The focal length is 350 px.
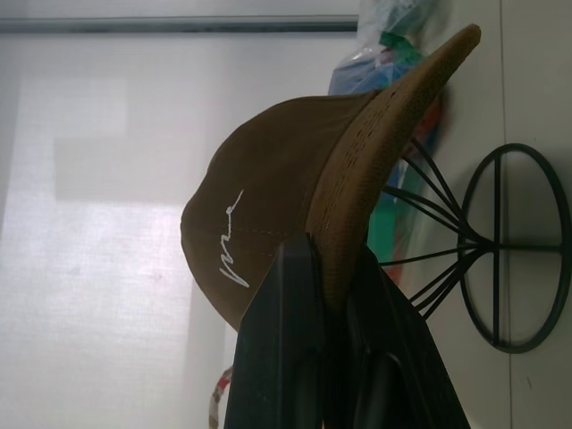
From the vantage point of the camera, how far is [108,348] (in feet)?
2.27

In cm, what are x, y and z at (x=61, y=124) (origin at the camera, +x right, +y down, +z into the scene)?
(-49.4, -20.1, 76.6)

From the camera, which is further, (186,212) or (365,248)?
(186,212)

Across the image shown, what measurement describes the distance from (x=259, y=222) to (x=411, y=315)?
84 mm

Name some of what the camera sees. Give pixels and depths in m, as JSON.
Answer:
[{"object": "hat stand", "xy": [500, 246], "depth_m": 0.246}]

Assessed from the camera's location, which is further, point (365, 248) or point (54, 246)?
point (54, 246)

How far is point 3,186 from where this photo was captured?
754mm

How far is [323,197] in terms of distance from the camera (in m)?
0.10

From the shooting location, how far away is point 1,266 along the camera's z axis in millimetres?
733

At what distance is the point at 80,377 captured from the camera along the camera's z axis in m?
0.70

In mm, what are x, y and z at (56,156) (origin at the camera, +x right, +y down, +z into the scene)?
(-497, -128, 755)

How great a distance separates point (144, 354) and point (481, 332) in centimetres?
62.2

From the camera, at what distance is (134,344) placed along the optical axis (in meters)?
0.69

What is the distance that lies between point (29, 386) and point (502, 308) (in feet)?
2.83

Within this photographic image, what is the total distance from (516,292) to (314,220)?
20.0 centimetres

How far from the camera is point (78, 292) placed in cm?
71.1

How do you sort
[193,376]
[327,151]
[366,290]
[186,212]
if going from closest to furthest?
[366,290], [327,151], [186,212], [193,376]

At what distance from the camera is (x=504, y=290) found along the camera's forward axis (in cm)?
24.4
